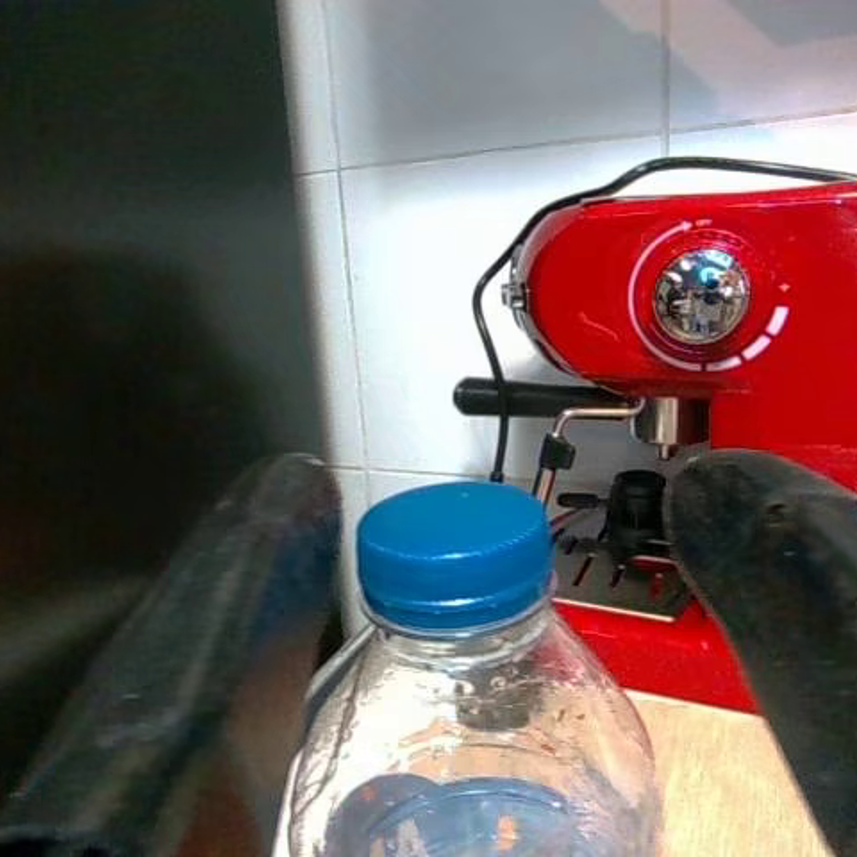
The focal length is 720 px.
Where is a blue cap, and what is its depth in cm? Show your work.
Location: (452, 554)
Endpoints: (360, 568), (551, 544)
Span in the image = √((551 − 360)² + (568 − 544)²) = 193 px
Real span ≈ 3.3 cm
Depth = focal length × real span ÷ span in the image = 720 × 3.3 ÷ 193 = 12.3 cm
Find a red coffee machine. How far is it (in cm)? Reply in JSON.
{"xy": [727, 320], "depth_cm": 35.1}
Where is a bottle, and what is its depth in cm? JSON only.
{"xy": [474, 732], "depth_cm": 12.0}
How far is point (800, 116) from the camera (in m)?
0.512
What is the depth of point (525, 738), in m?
0.120
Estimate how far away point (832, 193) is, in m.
0.327
